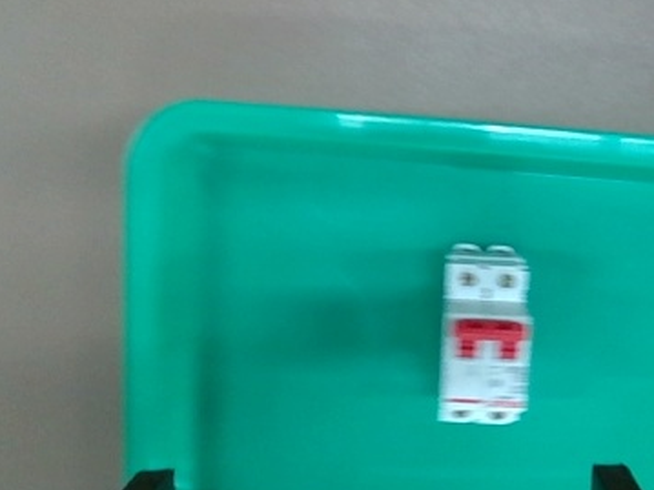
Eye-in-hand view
1. Which way should a virtual pan shift the view, left or right, so that the breaker drifts toward the centre?
Right.
2. When the breaker is dragged toward the photo's centre, which side of it trails, left or right?
Right.
